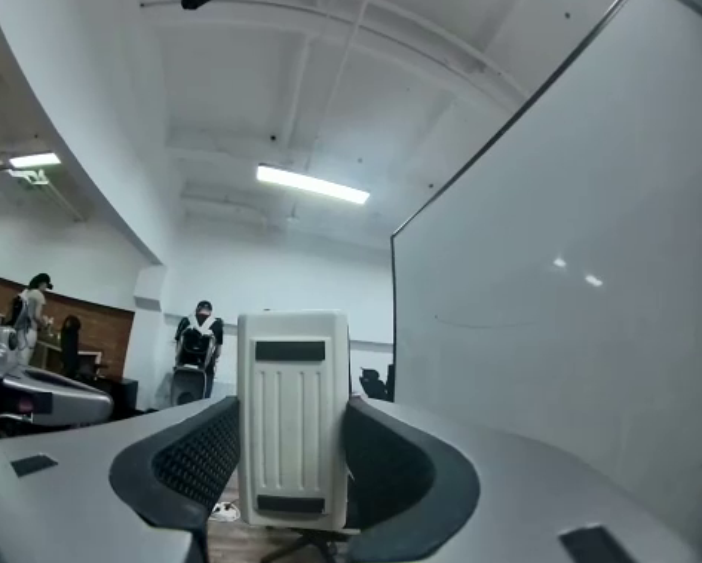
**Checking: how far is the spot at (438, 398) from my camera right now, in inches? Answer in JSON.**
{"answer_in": 26.1}

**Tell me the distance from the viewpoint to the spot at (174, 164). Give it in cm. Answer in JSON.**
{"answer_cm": 226.7}

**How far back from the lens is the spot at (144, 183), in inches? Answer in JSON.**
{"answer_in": 67.5}

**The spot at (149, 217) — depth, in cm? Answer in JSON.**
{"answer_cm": 196.6}

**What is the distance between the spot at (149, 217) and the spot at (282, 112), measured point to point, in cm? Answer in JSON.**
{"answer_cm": 202.8}

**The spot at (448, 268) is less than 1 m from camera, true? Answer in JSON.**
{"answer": true}

